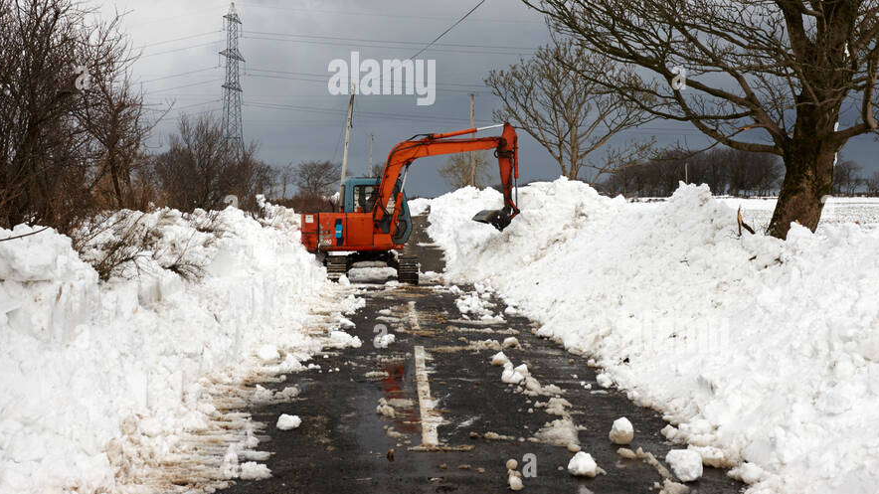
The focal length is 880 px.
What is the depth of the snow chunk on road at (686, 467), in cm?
657.0
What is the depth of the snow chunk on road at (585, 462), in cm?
645.3
